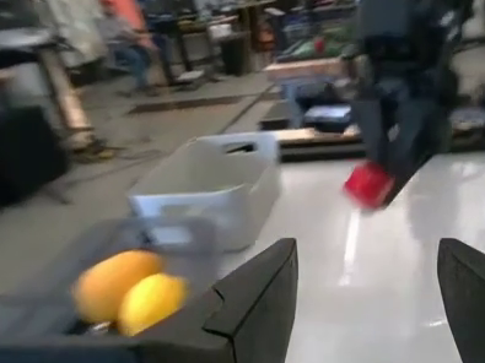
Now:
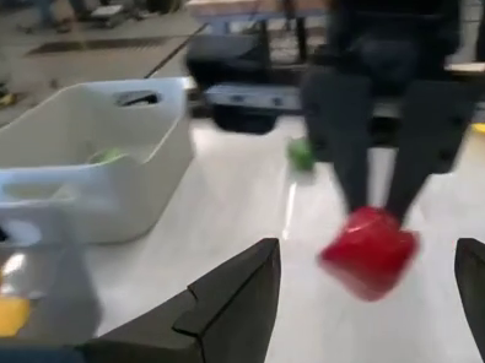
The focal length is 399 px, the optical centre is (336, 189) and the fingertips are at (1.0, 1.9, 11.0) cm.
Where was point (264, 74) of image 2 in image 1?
[338, 127]
